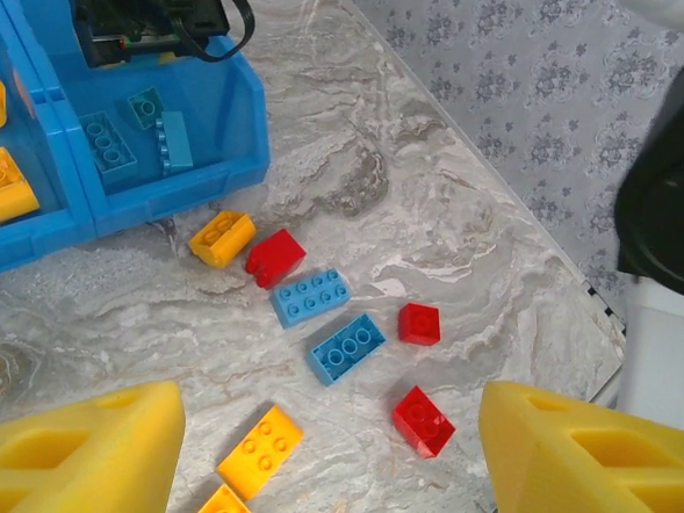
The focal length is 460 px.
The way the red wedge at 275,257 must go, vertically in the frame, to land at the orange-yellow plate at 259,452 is down.
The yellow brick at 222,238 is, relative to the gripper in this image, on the left.
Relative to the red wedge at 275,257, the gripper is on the right.
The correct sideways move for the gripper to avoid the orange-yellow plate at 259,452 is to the right.
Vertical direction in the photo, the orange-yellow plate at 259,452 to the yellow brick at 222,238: up.
